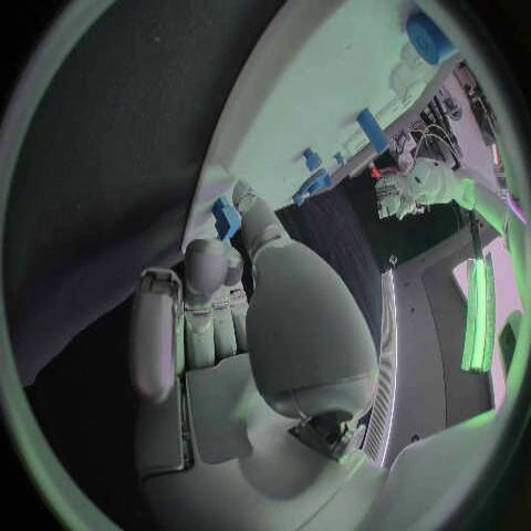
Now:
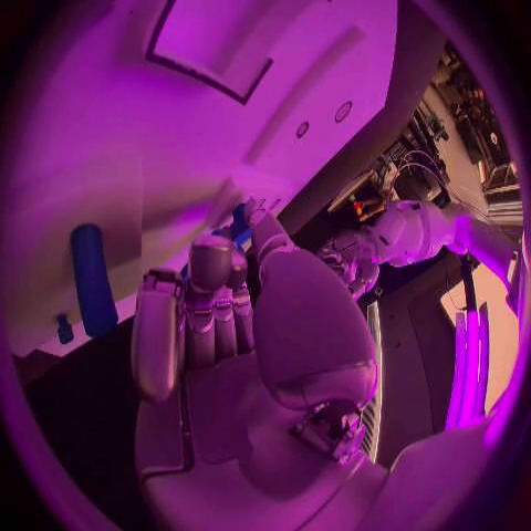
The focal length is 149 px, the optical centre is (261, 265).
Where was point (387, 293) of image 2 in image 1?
[402, 262]
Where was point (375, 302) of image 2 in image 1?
[390, 270]
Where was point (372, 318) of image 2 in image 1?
[387, 284]
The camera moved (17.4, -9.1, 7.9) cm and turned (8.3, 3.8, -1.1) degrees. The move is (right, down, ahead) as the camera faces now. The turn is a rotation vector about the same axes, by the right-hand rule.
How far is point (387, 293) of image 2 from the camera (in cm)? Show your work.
Match in image 1: (402, 262)
Lens distortion: too large to triangulate
Estimated depth ≈ 207.0 cm
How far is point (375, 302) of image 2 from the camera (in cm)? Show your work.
Match in image 1: (390, 270)
Lens distortion: too large to triangulate
Estimated depth ≈ 213.5 cm
